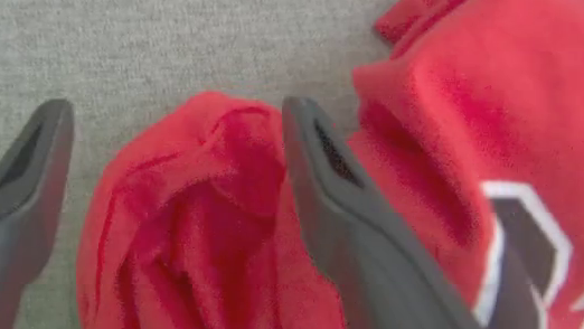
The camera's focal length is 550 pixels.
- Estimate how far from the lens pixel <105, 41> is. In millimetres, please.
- Roughly 137 millimetres
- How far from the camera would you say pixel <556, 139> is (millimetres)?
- Roughly 122 millimetres
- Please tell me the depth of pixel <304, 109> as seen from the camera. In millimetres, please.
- Roughly 103 millimetres
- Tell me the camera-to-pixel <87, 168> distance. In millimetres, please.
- Roughly 130 millimetres
